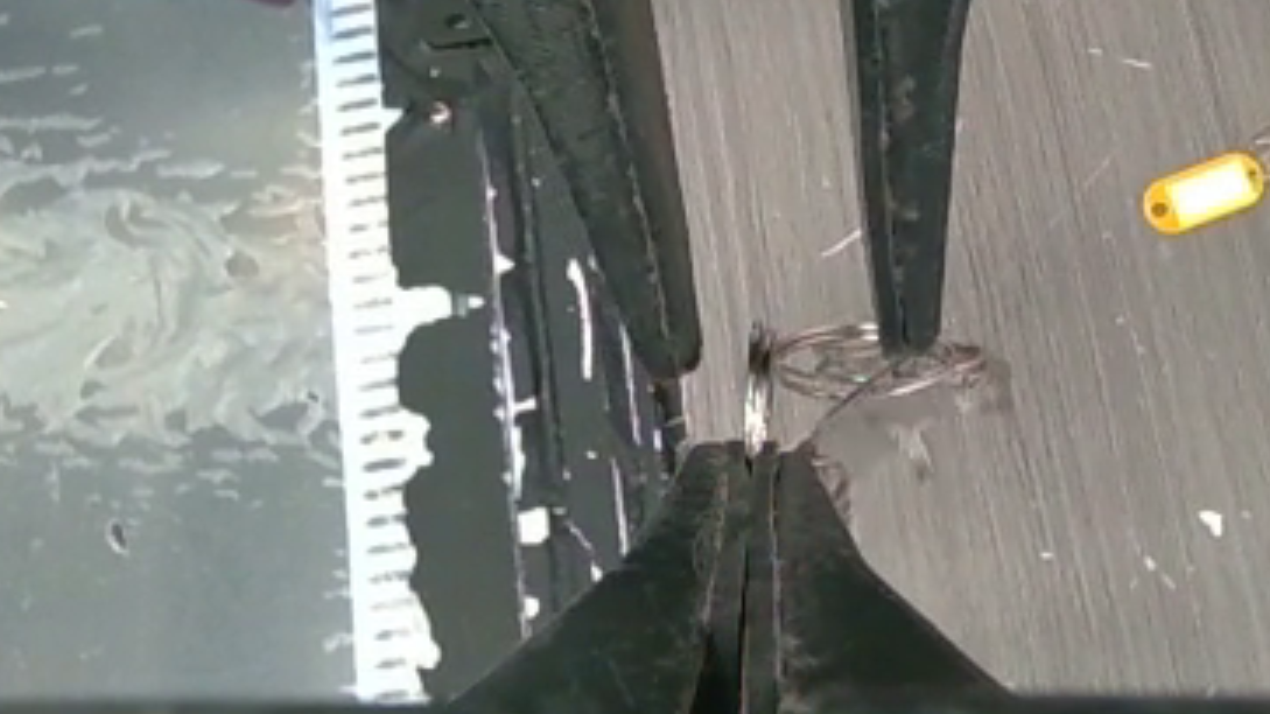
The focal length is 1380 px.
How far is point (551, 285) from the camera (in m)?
0.55
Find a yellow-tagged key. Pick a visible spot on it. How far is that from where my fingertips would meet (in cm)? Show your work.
Where the fingertips would meet: at (748, 471), depth ≈ 14.9 cm
Yellow-tagged key: at (1187, 201), depth ≈ 53.5 cm
Forward = object depth − fingertip depth = 53.5 − 14.9 = 38.6 cm
Right of the fingertips ≈ 16.6 cm
Down from the fingertips ≈ -5.9 cm
Total distance = √(forward² + right² + down²) = √(38.6² + 16.6² + (-5.9)²) = 42.4 cm
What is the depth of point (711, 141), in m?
0.56
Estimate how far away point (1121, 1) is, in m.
0.56
